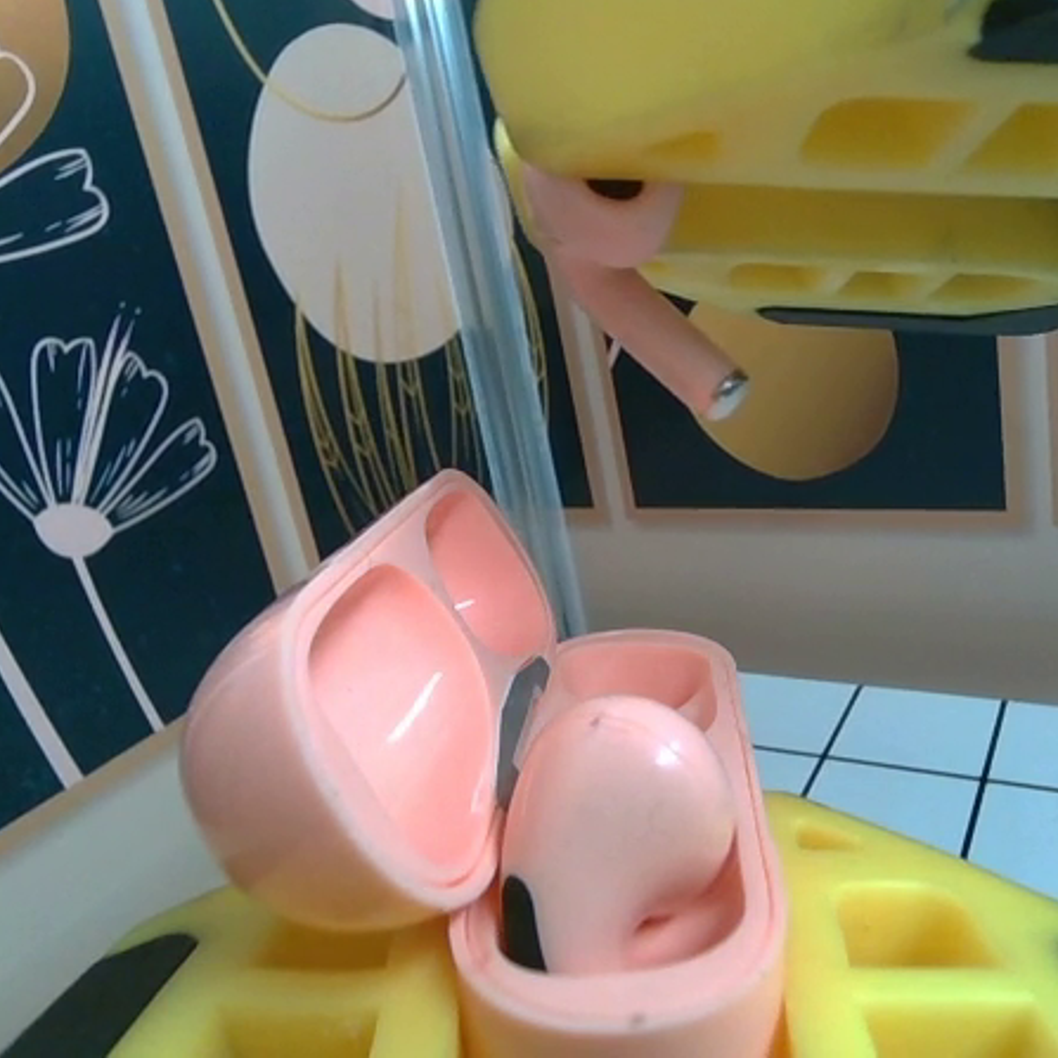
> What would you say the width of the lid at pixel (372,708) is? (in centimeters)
Somewhere near 2.2 cm.
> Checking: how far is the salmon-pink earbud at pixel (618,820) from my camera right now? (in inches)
That's 2.3 in.
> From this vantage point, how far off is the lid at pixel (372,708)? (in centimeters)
Roughly 6.5 cm from the viewpoint.
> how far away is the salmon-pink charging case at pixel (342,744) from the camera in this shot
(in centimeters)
Roughly 5.7 cm from the viewpoint.
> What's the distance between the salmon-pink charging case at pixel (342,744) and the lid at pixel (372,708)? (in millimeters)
Best guess: 8 mm.
